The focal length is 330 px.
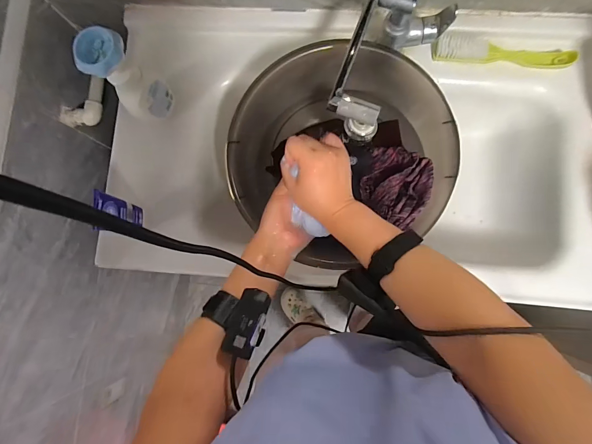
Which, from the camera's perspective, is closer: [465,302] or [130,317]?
[465,302]

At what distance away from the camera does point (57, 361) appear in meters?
0.762

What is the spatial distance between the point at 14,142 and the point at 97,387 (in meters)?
0.669

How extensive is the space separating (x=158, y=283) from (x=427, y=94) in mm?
1066

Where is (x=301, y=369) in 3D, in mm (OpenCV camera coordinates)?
(6, 164, 370)

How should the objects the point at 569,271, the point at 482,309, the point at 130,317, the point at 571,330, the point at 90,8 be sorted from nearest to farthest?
the point at 482,309 < the point at 569,271 < the point at 90,8 < the point at 571,330 < the point at 130,317

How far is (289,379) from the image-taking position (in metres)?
0.343

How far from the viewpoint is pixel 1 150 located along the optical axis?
617mm

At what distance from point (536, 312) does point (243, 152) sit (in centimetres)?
78.6

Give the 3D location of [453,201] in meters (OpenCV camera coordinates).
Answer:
(0.350, -0.046, 0.740)

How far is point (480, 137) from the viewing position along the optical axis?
719mm

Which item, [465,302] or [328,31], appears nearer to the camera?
[465,302]

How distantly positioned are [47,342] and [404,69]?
906 mm

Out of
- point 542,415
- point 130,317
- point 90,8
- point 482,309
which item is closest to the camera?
point 542,415

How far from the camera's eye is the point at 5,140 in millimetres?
621

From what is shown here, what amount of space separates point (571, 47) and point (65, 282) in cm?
114.6

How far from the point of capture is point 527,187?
64.9cm

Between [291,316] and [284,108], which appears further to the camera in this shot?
[291,316]

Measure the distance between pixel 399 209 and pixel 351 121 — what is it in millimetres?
187

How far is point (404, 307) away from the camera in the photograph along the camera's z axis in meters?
0.353

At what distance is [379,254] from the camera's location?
0.381 meters

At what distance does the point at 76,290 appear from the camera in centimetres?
81.7

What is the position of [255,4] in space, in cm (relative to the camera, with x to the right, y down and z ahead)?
(-7.7, -41.1, 62.8)
